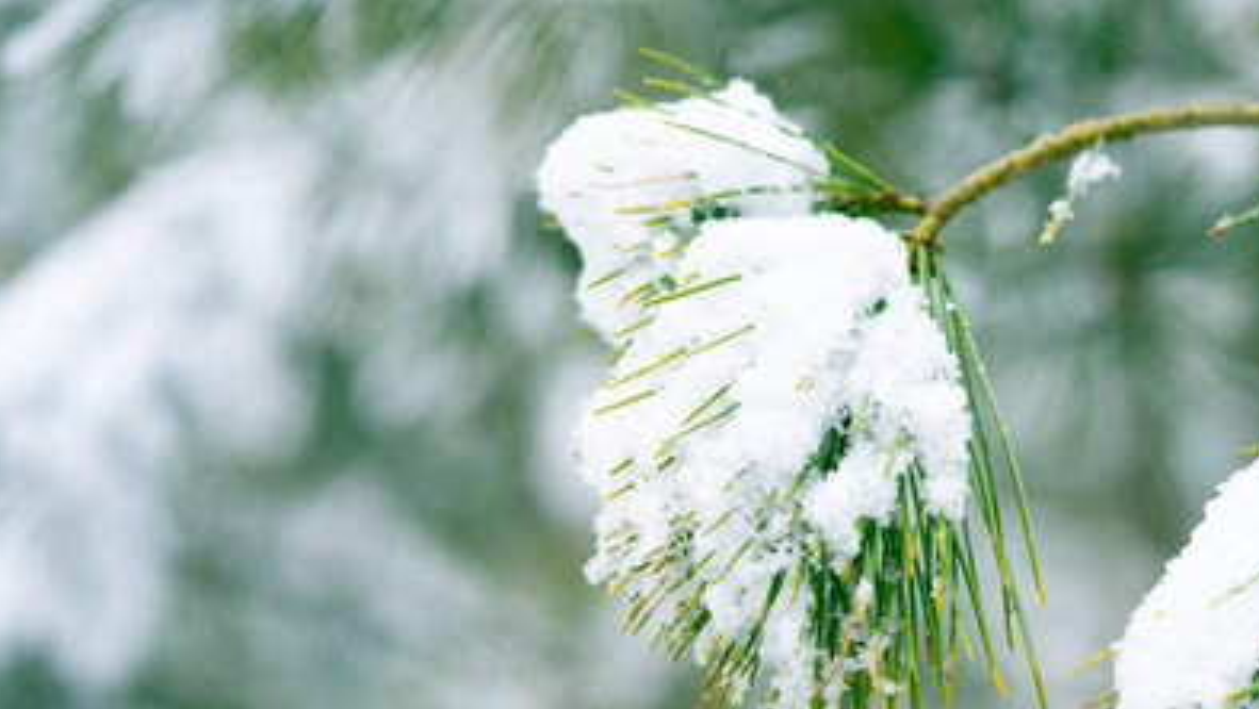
### Would a 0.05m slot accommodate the clump of snow located at (x=771, y=432) widthwise?
1: No
2: Yes
1

### From the camera, how far is the snow-covered pine needle located at (x=778, y=419)?
1: 0.279m
2: 0.511m
1

### What depth does the camera see the clump of snow located at (x=771, y=432) at?
1: 0.145m
2: 0.534m
3: 0.278m
3

